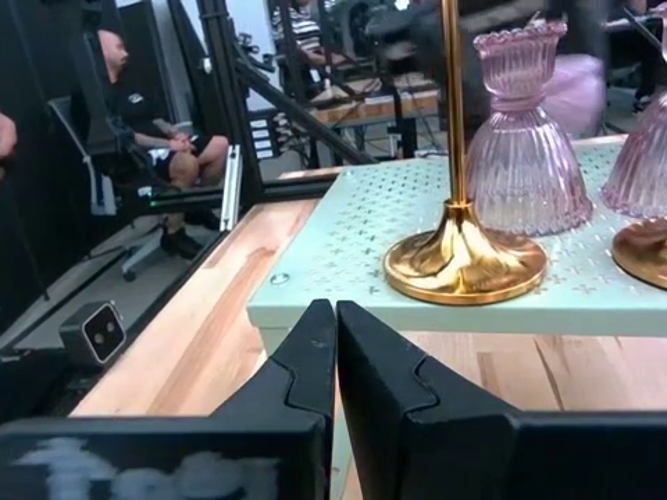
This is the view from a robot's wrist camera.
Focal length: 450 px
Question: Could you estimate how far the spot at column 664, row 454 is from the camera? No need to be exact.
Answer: 0.04 m or so.

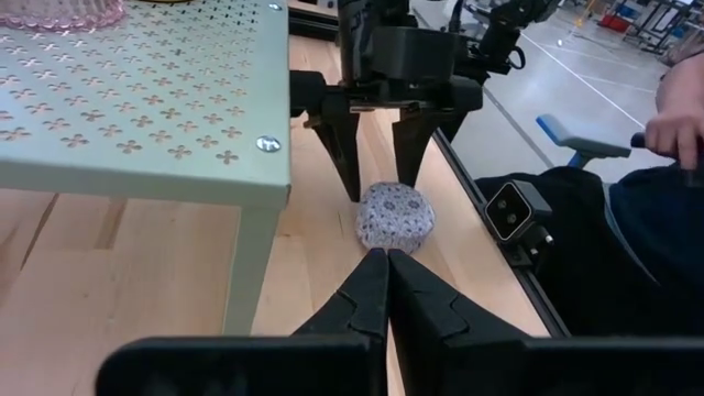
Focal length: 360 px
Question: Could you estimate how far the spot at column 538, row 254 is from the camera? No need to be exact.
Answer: 0.32 m or so.

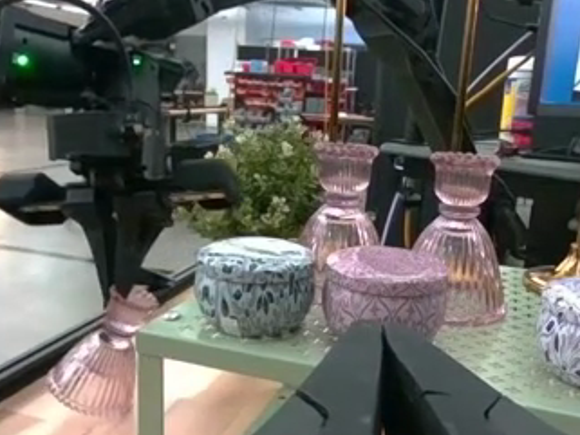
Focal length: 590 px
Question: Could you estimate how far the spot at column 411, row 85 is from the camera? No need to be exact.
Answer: 0.66 m or so.

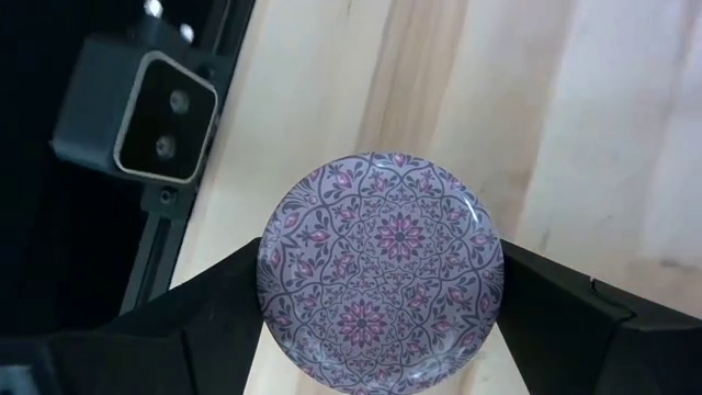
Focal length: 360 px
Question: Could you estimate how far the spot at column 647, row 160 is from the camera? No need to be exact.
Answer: 0.14 m or so.

